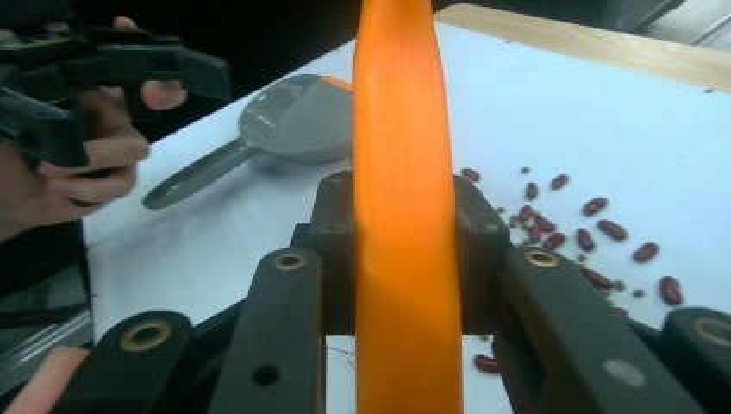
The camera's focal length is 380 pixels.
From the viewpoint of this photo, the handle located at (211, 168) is 13 inches away.
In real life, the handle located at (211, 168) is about 4 inches long.
